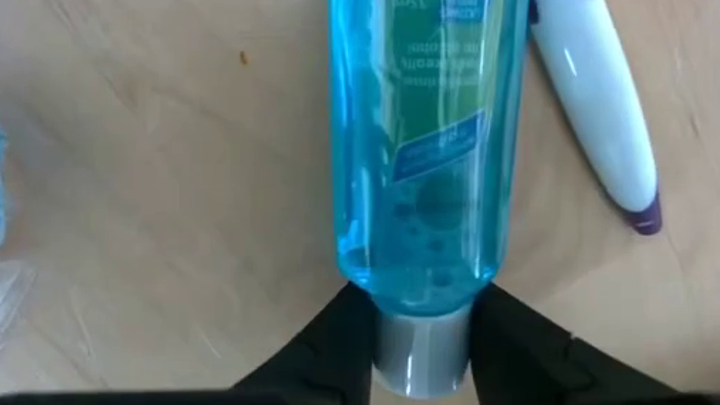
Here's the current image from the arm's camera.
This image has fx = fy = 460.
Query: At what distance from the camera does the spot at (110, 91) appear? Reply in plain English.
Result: The camera is 88 mm from the spot at (110, 91).
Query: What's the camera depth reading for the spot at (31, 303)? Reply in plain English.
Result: Roughly 98 mm from the viewpoint.
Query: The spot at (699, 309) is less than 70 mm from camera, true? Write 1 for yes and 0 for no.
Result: 0
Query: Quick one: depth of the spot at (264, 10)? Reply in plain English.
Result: The camera is 88 mm from the spot at (264, 10).
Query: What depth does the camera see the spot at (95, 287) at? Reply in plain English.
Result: It's 99 mm away.
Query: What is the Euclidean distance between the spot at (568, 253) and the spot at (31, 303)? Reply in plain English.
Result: Estimated: 122 mm.
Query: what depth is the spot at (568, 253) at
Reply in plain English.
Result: Its depth is about 110 mm.
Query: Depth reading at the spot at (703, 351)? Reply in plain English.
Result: Around 123 mm.
